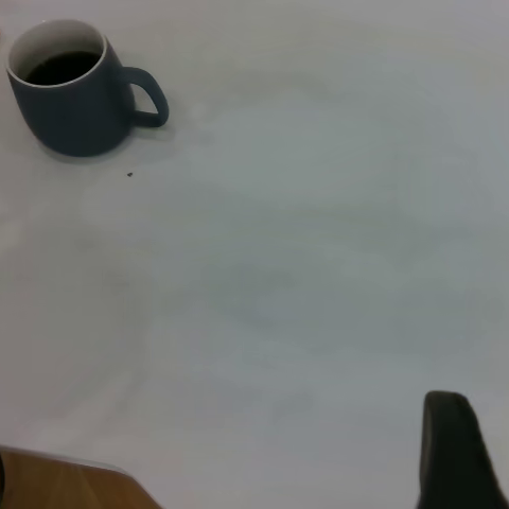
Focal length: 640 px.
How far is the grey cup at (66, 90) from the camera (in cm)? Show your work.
Actual span: about 9.7 cm
Endpoints: (21, 113), (121, 65)
Span in the image = sqrt((121 - 21)^2 + (113 - 65)^2) = 111 px
Depth = focal length * actual span / span in the image = 640 * 9.7 / 111 = 55.9 cm
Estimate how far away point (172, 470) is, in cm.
45.4
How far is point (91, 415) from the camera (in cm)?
47.2
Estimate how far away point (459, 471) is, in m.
0.101
